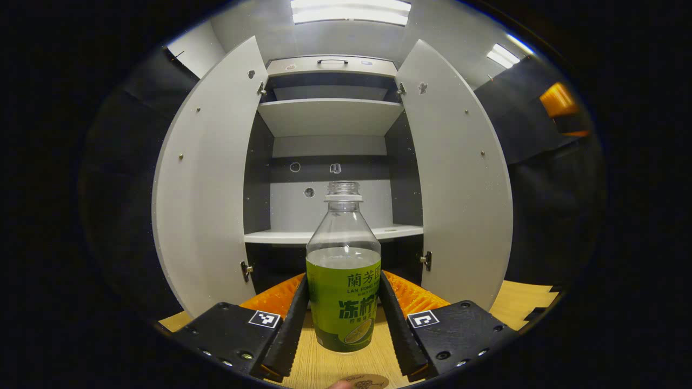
- How much farther away does the spot at (421,195) sit than the shelves located at (285,237) in mm? A rough figure will do.
- around 69 millimeters
- What's the range from the camera to the open cabinet located at (329,115) in mm? A rough figure will do.
- around 538 millimeters
- Straight-line distance, the spot at (444,284) to the shelves located at (285,237) in mm? A rough figure will do.
- around 386 millimeters
- Which sits in front relative to the camera, the spot at (454,298) or the spot at (304,71)?
- the spot at (454,298)
- Please report the distance between the lens and the spot at (397,244). Give it in mm. A rough figure will do.
- around 586 millimeters
- Depth estimate for the spot at (235,249), please. Give it in mm. A rough figure will do.
- around 286 millimeters
